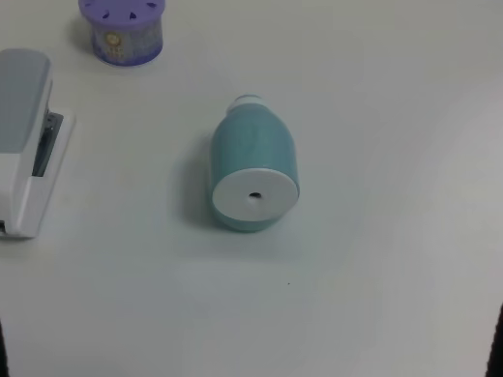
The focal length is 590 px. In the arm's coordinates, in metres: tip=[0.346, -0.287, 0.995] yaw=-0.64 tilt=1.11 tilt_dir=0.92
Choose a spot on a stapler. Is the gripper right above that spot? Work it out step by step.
Stapler: at (12, 143)
Going straight down, the gripper lands: below the image
Gap right in the image ≈ -0.149 m
Gap up in the image ≈ 0.245 m
Image right, in the arm's axes = (cos(yaw), sin(yaw)) = (cos(-0.64), sin(-0.64)) = (0.802, -0.597)
Image up, in the arm's axes = (-sin(yaw), cos(yaw)) = (0.597, 0.802)
Move = gap right * image right + gap up * image up = -0.149 * (0.802, -0.597) + 0.245 * (0.597, 0.802) = (0.027, 0.285) m
New position = tip + move = (0.346, -0.287) + (0.027, 0.285) = (0.373, -0.002) m
Distance to move = sqrt(0.027^2 + 0.285^2) = 0.286 m
Lined up (within 0.02 m)? 0.286 >= 0.02, so no
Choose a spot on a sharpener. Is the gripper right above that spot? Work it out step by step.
Sharpener: at (254, 165)
Going straight down, the gripper lands: below the image
Gap right in the image ≈ 0.017 m
Gap up in the image ≈ 0.208 m
Image right, in the arm's axes = (cos(yaw), sin(yaw)) = (cos(-0.64), sin(-0.64)) = (0.802, -0.597)
Image up, in the arm's axes = (-sin(yaw), cos(yaw)) = (0.597, 0.802)
Move = gap right * image right + gap up * image up = 0.017 * (0.802, -0.597) + 0.208 * (0.597, 0.802) = (0.138, 0.157) m
New position = tip + move = (0.346, -0.287) + (0.138, 0.157) = (0.484, -0.130) m
Distance to move = sqrt(0.138^2 + 0.157^2) = 0.209 m
Lined up (within 0.02 m)? 0.209 >= 0.02, so no
